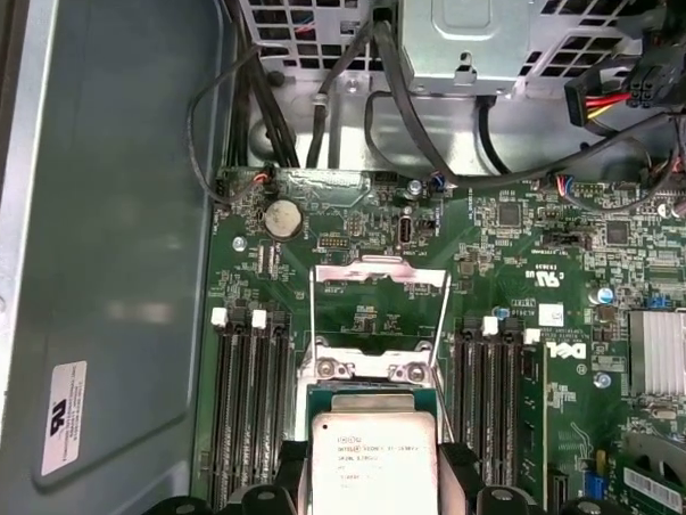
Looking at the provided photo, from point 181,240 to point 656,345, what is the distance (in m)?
0.240

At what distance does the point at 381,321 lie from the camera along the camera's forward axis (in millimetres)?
239

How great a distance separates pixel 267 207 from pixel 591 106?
0.169m

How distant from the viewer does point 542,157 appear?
0.264 metres

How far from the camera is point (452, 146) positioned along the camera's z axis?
0.267 metres

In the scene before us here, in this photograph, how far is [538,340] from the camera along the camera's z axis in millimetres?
215

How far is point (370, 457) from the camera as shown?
14.6 cm

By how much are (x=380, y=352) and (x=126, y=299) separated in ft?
0.411

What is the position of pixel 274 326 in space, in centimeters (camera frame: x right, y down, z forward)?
(-3.5, 3.5, 22.8)

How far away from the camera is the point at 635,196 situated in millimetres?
246

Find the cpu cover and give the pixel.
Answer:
[363, 270]

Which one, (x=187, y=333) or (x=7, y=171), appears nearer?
(x=7, y=171)

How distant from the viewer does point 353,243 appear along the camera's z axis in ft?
0.807

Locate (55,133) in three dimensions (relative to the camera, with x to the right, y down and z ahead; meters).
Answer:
(-0.069, -0.029, 0.107)

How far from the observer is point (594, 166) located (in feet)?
0.856

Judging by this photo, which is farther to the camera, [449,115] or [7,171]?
[449,115]

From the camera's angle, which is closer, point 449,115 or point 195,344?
point 195,344

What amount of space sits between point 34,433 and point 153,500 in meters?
0.100
